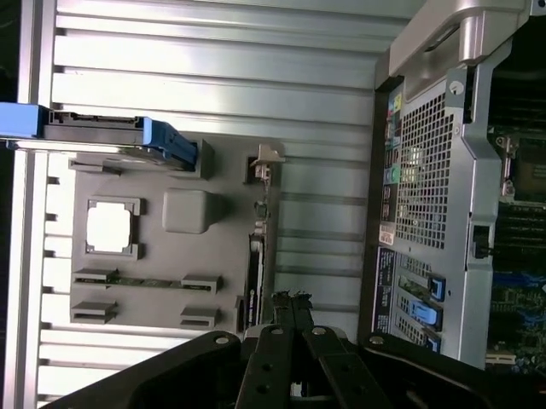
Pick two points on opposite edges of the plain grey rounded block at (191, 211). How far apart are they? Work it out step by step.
Real size: about 2.8 cm
Edges: (190, 233), (193, 190)
Size in the image = sqrt((193 - 190)^2 + (233 - 190)^2) = 43 px
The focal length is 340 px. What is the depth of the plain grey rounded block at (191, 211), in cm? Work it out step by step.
Distance = focal length * real size / size in the image = 340 * 2.8 / 43 = 22.1 cm
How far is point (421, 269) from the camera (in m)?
0.256
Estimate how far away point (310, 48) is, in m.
0.361
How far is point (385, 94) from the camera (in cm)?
34.7
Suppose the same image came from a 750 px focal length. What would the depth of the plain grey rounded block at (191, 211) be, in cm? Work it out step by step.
Distance = focal length * real size / size in the image = 750 * 2.8 / 43 = 48.8 cm
